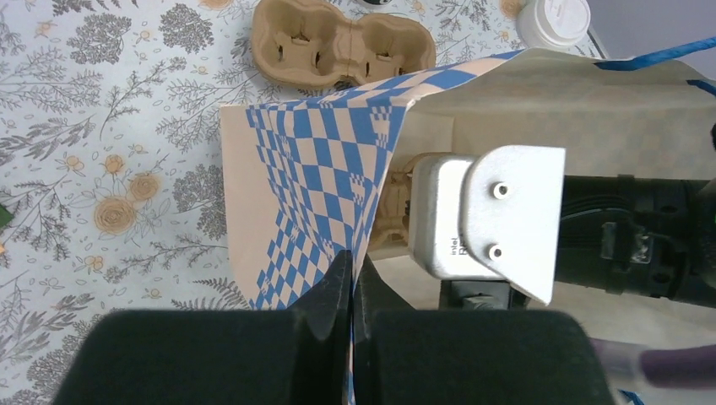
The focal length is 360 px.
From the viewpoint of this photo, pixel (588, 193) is one hundred sixty-seven millimetres away.
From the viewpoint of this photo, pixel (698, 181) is one hundred fifty-four millimetres away.
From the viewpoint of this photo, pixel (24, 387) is three hundred forty-seven millimetres away.
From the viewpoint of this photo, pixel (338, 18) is four hundred seventeen millimetres away.
